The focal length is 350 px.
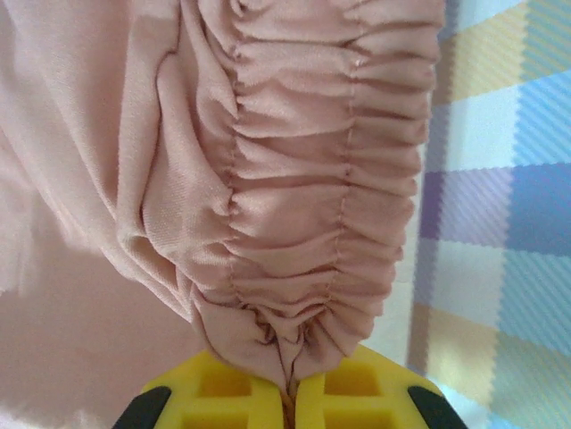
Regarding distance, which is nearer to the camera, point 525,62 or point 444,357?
point 525,62

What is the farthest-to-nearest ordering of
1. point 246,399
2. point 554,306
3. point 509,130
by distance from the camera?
point 509,130 → point 554,306 → point 246,399

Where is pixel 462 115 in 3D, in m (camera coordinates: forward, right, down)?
(0.429, 0.223, -0.123)

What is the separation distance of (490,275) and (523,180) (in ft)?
0.350

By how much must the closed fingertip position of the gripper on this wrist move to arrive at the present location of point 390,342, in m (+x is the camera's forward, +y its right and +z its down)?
(0.315, 0.126, 0.113)

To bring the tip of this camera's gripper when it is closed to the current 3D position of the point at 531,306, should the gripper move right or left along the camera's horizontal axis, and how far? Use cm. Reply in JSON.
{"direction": "right", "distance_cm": 24.6}

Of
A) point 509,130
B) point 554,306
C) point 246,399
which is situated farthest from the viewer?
point 509,130

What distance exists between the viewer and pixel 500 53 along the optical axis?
15.37 inches

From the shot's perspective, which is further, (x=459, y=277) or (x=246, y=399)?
(x=459, y=277)

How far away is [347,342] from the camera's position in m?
0.070

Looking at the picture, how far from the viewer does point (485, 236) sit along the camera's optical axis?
391 millimetres

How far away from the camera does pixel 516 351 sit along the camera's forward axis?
353 millimetres

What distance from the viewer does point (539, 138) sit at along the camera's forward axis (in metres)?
0.348

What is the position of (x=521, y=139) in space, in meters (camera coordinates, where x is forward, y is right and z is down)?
(0.363, 0.251, -0.079)

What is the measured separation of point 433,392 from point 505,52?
0.447 m

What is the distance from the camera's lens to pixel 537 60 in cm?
35.5

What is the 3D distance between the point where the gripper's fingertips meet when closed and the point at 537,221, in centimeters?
35.8

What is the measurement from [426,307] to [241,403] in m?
0.451

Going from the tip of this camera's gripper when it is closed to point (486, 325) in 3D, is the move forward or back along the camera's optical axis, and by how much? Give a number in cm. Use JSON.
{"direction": "forward", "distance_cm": 29.0}

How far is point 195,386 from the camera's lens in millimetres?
64

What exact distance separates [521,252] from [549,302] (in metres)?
0.052

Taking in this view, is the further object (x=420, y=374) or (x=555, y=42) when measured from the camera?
(x=420, y=374)

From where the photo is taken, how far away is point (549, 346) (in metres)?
0.327

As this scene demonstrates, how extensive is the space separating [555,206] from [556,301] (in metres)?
0.089

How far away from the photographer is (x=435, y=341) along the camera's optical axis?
43.9cm

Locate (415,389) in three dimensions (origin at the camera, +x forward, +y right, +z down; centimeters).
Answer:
(6.1, 2.3, 3.0)

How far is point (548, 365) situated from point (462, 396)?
10.9 cm
